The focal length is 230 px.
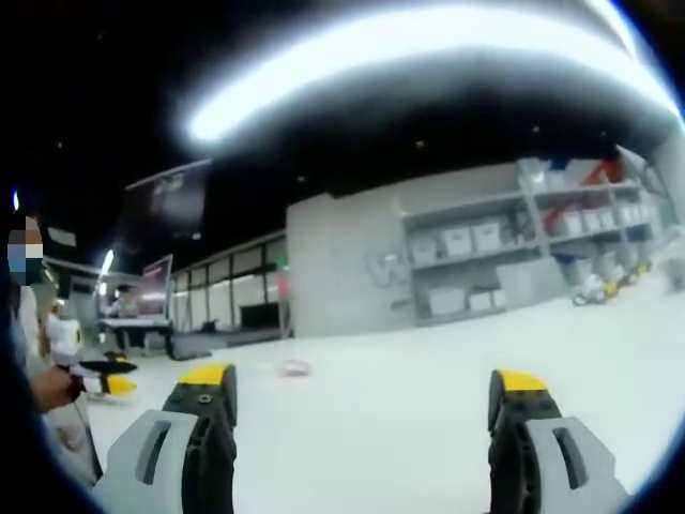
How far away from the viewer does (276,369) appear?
0.498 meters

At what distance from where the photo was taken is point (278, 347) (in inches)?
37.96

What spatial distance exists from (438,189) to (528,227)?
56.76 inches

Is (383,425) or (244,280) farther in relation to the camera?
(244,280)

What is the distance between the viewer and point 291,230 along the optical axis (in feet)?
11.230

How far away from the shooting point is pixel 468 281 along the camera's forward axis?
264.5 centimetres

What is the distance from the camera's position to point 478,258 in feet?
8.664

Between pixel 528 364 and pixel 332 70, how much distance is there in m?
2.405

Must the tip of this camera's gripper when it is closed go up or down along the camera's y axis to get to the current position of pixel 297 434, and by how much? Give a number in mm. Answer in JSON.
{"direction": "down", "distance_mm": 120}

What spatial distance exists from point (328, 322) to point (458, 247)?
1.911 meters

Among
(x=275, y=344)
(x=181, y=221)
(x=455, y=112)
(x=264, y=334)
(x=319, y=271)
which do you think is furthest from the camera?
(x=319, y=271)

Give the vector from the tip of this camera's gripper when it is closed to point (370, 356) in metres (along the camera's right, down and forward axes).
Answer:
(0.029, 0.200, 0.479)

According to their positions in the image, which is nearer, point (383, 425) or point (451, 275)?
point (383, 425)

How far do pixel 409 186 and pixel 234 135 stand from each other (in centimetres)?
250.5

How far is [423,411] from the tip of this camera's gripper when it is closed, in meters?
0.150

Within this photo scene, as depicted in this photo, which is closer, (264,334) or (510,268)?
(510,268)

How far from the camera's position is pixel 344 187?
333.1 cm

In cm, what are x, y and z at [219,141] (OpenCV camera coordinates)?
(-164.3, -148.7, 207.4)

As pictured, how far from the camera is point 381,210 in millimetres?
3236

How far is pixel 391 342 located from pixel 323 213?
9.193 feet

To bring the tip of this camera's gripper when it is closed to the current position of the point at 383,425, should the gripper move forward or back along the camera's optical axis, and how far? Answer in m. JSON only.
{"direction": "forward", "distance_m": 0.066}

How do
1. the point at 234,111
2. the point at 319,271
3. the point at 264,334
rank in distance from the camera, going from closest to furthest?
the point at 234,111 < the point at 264,334 < the point at 319,271

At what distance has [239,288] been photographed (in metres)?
4.175

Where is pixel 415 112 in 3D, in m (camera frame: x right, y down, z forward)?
(0.665, -1.715, 2.080)

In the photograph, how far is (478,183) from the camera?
286.6cm

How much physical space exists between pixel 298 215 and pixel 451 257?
238.6 cm

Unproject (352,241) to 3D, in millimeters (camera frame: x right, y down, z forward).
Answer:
(-56, -343, 3244)
